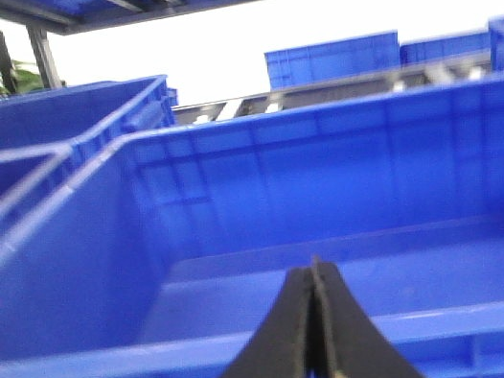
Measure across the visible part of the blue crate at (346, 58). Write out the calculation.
Actual size ≈ 41.9 cm
Edges: (269, 71), (399, 49)
Size in the image = sqrt((399 - 269)^2 + (71 - 49)^2) = 132 px
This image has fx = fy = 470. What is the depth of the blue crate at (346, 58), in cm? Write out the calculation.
Distance = focal length * actual size / size in the image = 470 * 41.9 / 132 = 149.2 cm
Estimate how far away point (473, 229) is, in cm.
50.7
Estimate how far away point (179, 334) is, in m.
0.451
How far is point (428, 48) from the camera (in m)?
1.791
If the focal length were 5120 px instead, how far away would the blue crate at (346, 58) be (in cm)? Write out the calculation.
Distance = focal length * actual size / size in the image = 5120 * 41.9 / 132 = 1625.2 cm
